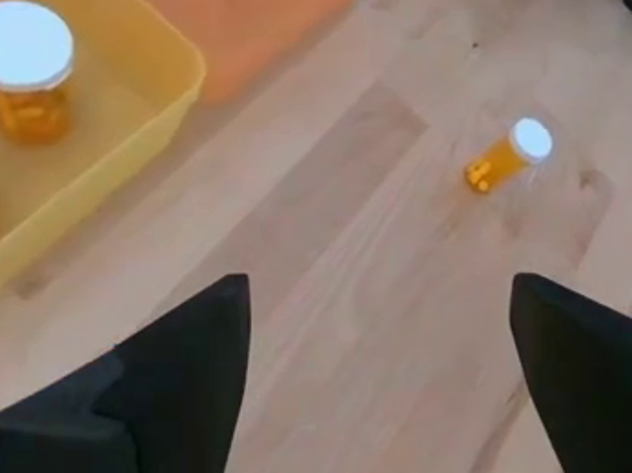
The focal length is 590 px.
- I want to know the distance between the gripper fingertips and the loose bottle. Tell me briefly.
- The gap is 27.2 centimetres.
